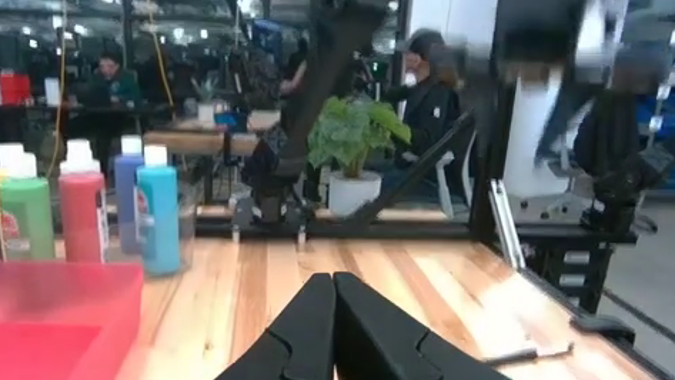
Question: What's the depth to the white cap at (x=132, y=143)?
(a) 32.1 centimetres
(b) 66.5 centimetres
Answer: b

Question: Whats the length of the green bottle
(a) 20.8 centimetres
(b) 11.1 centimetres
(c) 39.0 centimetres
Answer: b

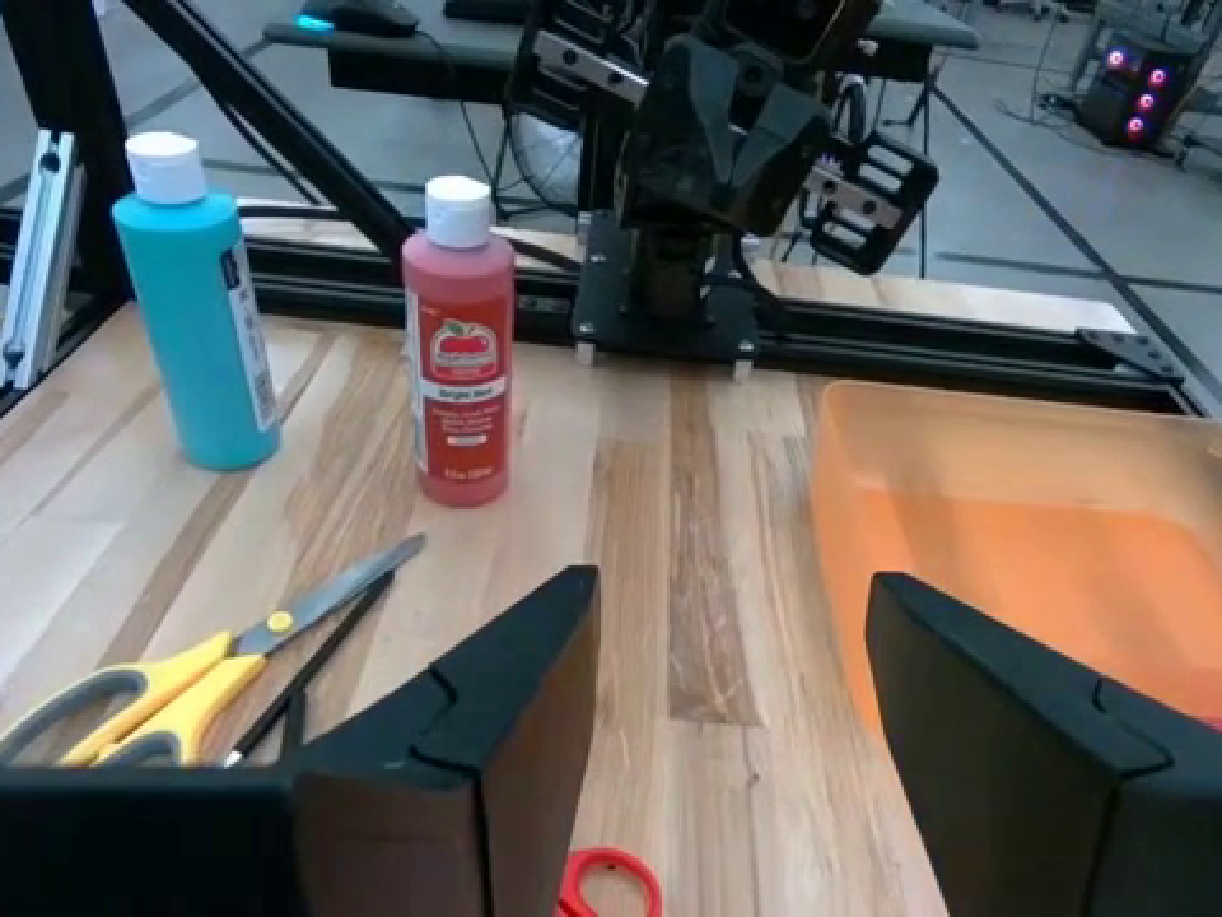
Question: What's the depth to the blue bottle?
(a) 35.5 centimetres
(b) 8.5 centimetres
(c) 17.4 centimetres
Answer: a

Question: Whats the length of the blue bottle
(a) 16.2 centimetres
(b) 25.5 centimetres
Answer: a

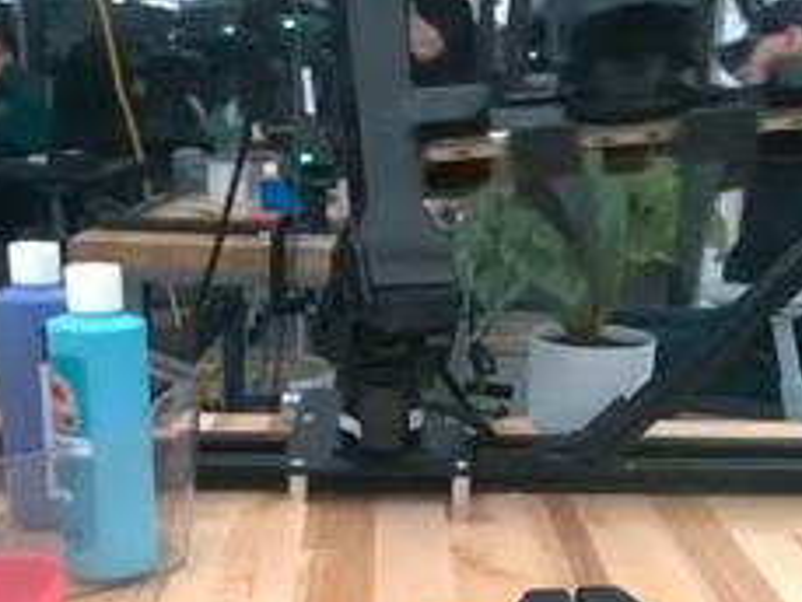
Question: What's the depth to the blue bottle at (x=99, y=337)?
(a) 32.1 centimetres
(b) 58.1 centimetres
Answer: b

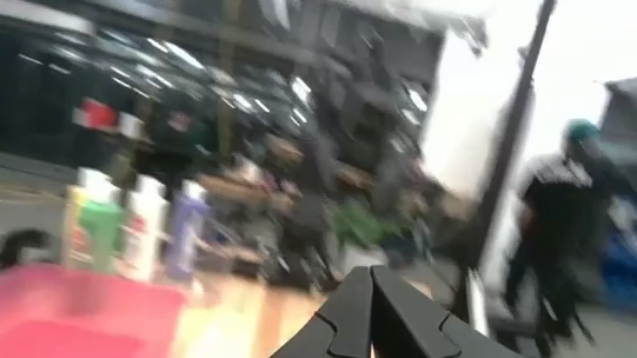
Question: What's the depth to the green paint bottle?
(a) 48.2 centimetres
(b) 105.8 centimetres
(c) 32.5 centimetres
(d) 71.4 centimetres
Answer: a

